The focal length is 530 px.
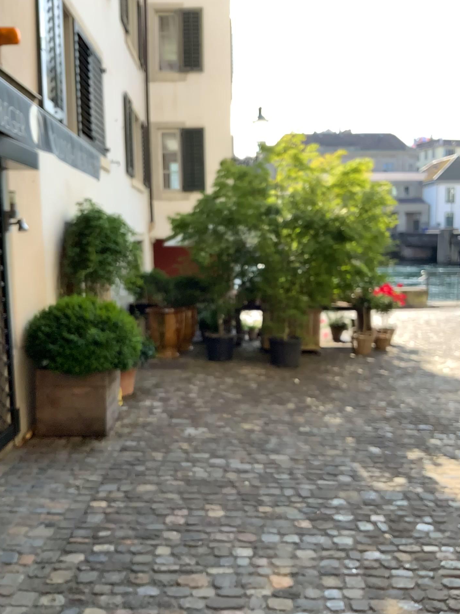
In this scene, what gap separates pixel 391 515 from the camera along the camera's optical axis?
3.04 meters

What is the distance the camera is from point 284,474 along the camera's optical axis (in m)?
3.61

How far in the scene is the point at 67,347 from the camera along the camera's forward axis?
4.20 m

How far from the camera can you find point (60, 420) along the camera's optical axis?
170 inches

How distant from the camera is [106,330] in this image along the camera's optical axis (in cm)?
432

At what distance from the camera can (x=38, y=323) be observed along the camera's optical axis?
4232 mm

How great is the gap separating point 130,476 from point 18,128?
226cm

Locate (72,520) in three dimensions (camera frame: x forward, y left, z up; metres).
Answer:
(2.86, 0.86, -1.16)

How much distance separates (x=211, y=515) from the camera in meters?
2.98

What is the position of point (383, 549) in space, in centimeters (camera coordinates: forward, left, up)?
(267, -78, -123)

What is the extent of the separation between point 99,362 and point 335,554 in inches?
94.4

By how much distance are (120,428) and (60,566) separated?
212 centimetres

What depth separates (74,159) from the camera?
124 inches

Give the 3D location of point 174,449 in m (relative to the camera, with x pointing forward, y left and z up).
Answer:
(4.02, 0.42, -1.09)

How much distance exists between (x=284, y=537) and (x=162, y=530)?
643 millimetres

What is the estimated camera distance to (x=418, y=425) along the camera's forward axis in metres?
4.80

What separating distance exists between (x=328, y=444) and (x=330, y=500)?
1.03m

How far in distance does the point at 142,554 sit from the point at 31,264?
262 centimetres
